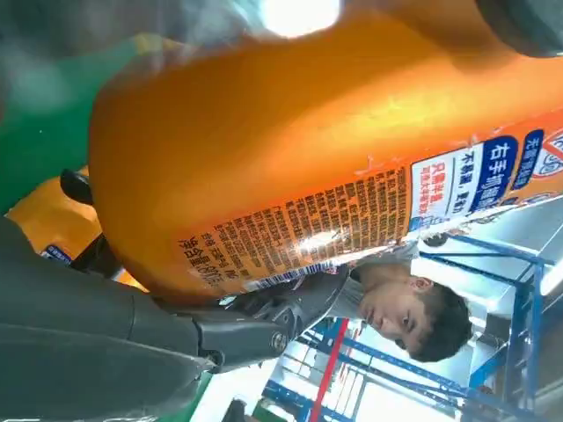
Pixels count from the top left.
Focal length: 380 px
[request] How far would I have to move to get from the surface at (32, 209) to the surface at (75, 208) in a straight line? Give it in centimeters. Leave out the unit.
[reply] 2.7
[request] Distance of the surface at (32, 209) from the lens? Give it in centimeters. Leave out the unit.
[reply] 25.6
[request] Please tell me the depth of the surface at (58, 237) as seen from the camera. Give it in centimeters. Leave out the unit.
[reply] 25.7
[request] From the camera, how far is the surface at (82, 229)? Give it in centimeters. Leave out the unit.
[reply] 26.8
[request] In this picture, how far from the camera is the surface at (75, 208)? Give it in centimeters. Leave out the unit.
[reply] 26.8
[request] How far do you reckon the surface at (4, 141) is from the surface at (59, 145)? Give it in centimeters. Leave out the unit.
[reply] 4.6
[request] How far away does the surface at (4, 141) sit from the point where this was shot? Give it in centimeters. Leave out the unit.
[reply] 26.4
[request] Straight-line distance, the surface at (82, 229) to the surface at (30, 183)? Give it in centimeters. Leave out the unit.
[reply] 6.9
